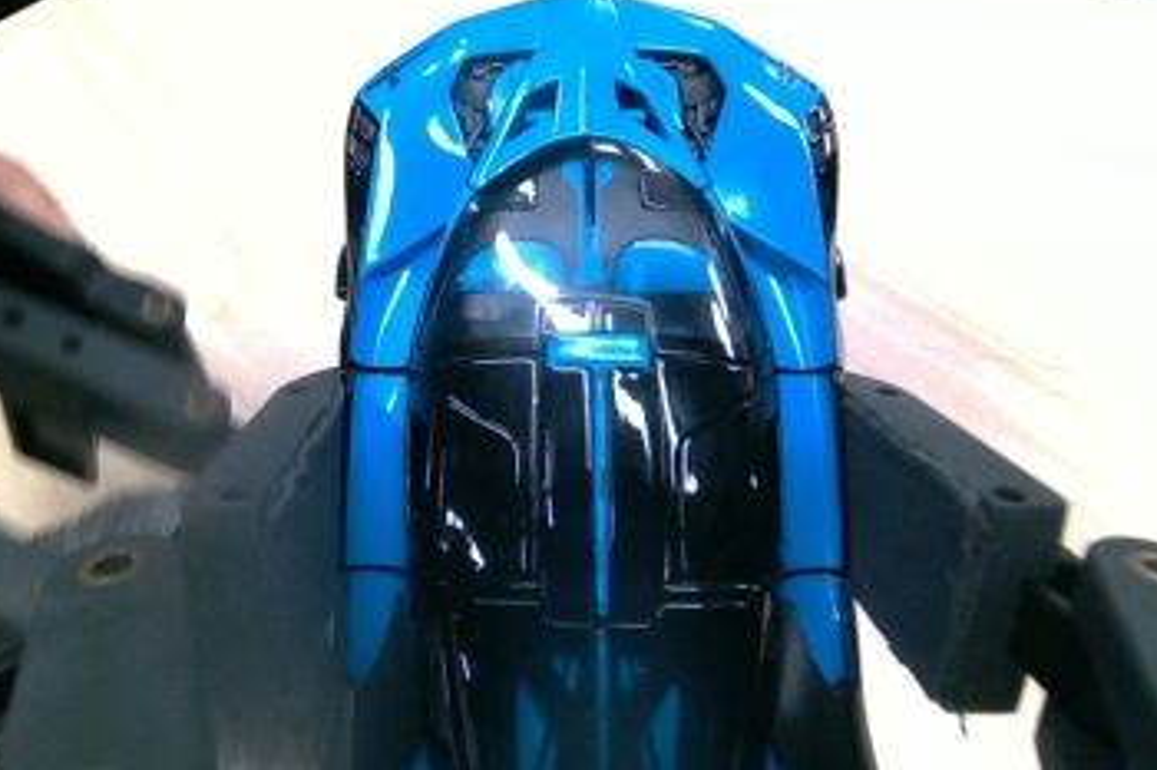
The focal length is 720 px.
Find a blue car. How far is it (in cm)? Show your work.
Pixel: (593, 279)
Endpoints: (350, 382), (836, 372)
Apparent span = sqrt((836 - 350)^2 + (382 - 372)^2) = 486 px
Physical span: about 5.5 cm
Depth = focal length * physical span / apparent span = 720 * 5.5 / 486 = 8.1 cm
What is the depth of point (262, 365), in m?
0.251
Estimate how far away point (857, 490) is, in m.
0.081
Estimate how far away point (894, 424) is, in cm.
7.7
